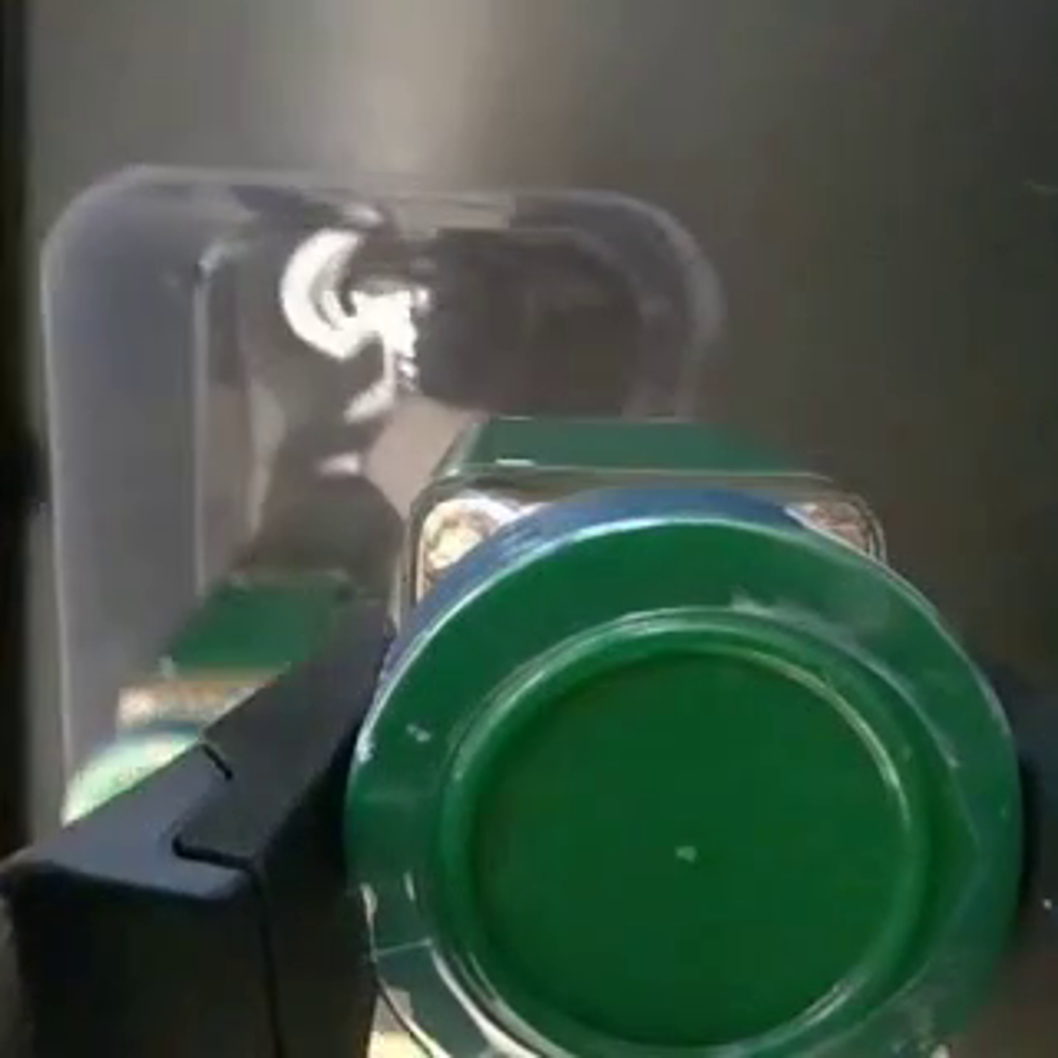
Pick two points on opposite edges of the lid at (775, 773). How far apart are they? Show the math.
Physical size: about 4.2 cm
Edges: (355, 773), (1013, 773)
Apparent size = 1013 - 355 = 658 px
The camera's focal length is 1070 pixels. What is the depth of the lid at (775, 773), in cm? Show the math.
Distance = focal length * physical size / apparent size = 1070 * 4.2 / 658 = 6.8 cm
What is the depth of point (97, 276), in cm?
29.5
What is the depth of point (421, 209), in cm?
29.2
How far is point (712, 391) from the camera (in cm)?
30.1
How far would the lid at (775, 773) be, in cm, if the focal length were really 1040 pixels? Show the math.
Distance = focal length * physical size / apparent size = 1040 * 4.2 / 658 = 6.6 cm
